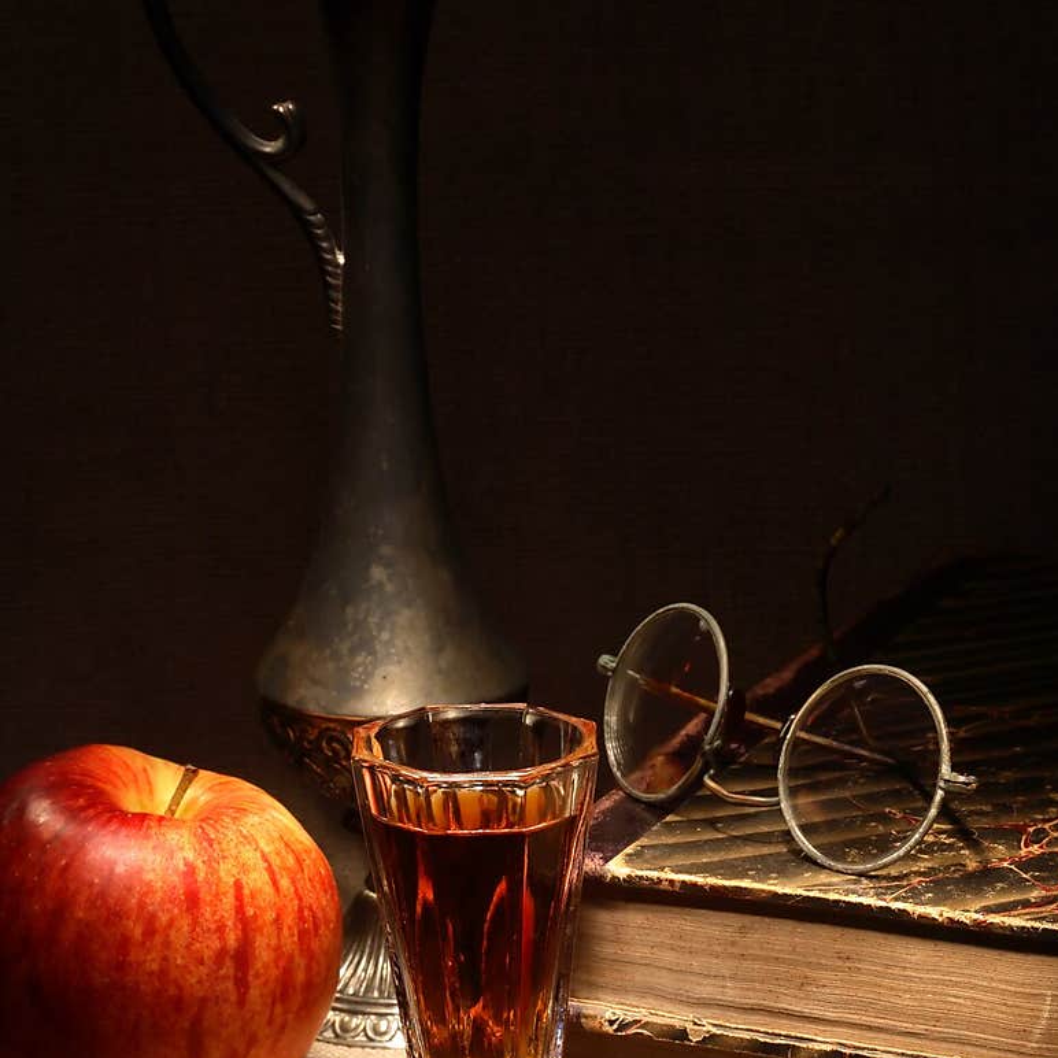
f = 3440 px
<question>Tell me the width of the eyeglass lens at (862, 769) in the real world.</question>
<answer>Approximately 4.4 cm.</answer>
